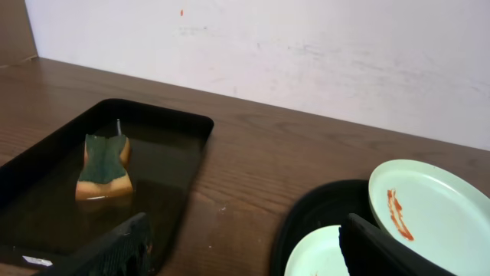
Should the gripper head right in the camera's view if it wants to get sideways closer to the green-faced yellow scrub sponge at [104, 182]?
no
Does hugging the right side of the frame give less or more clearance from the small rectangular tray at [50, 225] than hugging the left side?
more
